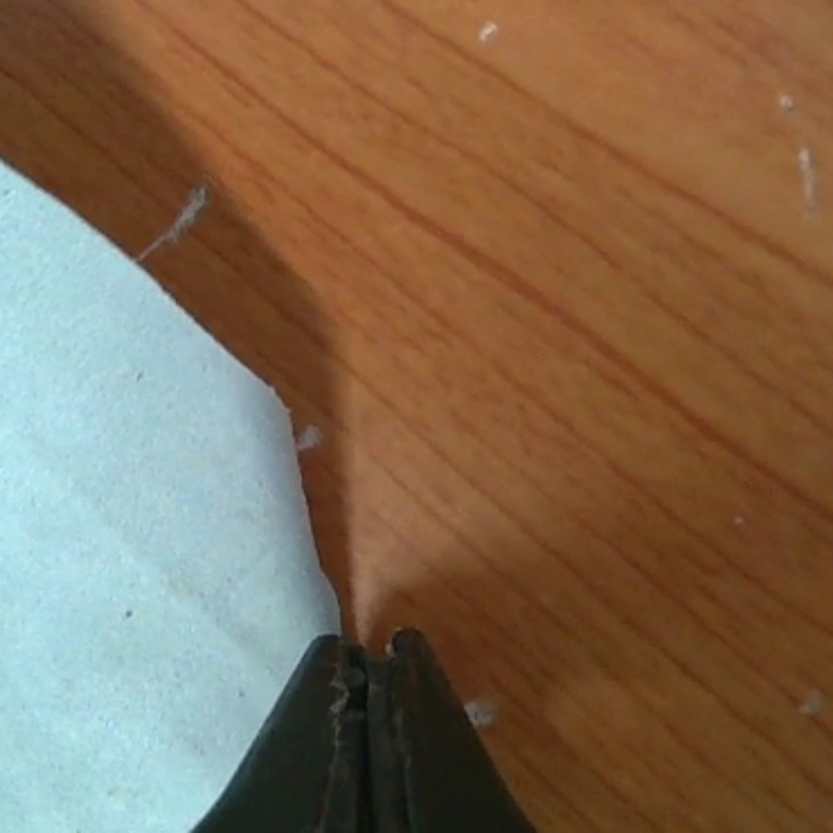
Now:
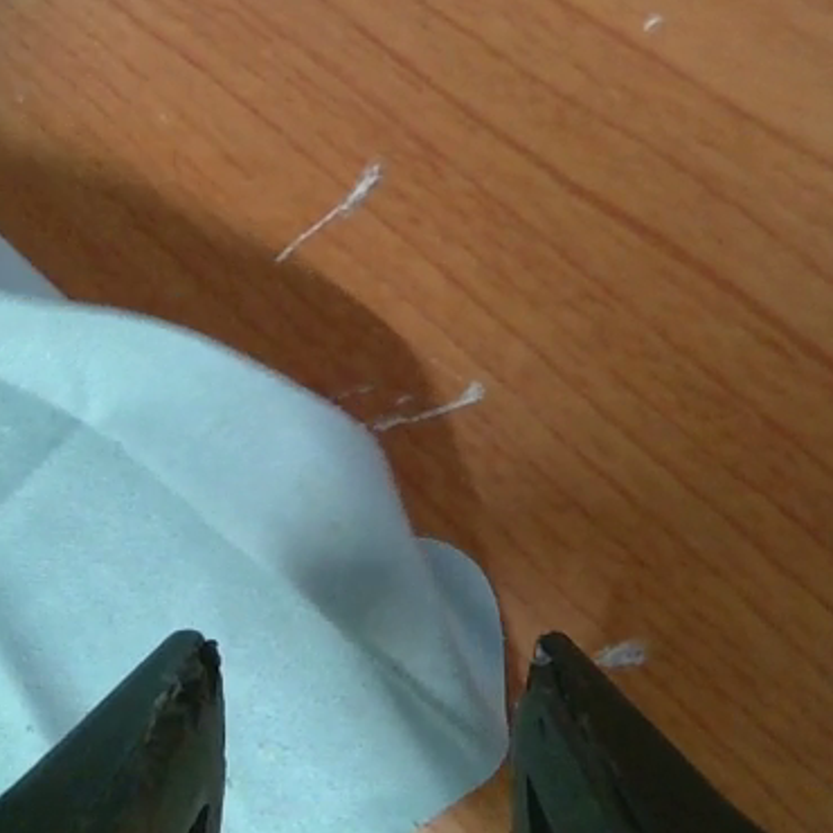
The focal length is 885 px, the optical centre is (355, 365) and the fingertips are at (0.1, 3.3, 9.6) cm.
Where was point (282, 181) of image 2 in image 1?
[105, 205]
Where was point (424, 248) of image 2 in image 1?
[255, 279]
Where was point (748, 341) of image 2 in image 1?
[592, 380]
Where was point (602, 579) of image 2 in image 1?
[448, 636]
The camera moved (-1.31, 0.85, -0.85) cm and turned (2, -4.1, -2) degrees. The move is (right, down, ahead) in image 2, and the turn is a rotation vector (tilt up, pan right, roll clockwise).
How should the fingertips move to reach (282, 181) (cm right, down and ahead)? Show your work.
In image 1: (105, 205)
Lens distortion: small
With the camera's turn undone = (105, 205) rotated by (-2, 4.1, 2) degrees = (178, 232)
Shift in x = 178 − 282 = -104 px
Pixels from centre = 178 − 355 = -177 px
Depth = (focal length × move right − pixels from centre × move ahead) ÷ shift = (885 × (-1.31) − (-177) × (-0.85)) ÷ (-104) = (-1159.35 − 150.45) ÷ (-104) = -1309.8 ÷ (-104) = 12.6 cm
Right of the camera = (x − centre x) × depth ÷ focal length = (282 − 355) × 12.6 ÷ 885 = -1.0 cm
Down from the camera = (y − centre y) × depth ÷ focal length = (181 − 365) × 12.6 ÷ 885 = -2.6 cm
From the fingertips = (right, down, depth) − fingertips = (-1.0, -2.6, 12.6) − (0.1, 3.3, 9.6) = (-1.1, -5.9, 3.0) cm
Between the fingers? no
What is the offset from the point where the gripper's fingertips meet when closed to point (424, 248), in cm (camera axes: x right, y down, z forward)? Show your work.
In image 1: (255, 279)
Lens distortion: small
With the camera's turn undone = (255, 279) rotated by (-2, 4.1, 2) degrees = (321, 308)
Shift in x = 321 − 424 = -103 px
Pixels from centre = 321 − 355 = -34 px
Depth = (focal length × move right − pixels from centre × move ahead) ÷ shift = (885 × (-1.31) − (-34) × (-0.85)) ÷ (-103) = (-1159.35 − 28.9) ÷ (-103) = -1188.25 ÷ (-103) = 11.5 cm
Right of the camera = (x − centre x) × depth ÷ focal length = (424 − 355) × 11.5 ÷ 885 = 0.9 cm
Down from the camera = (y − centre y) × depth ÷ focal length = (248 − 365) × 11.5 ÷ 885 = -1.5 cm
From the fingertips = (right, down, depth) − fingertips = (0.9, -1.5, 11.5) − (0.1, 3.3, 9.6) = (0.8, -4.8, 1.9) cm
Between the fingers? no
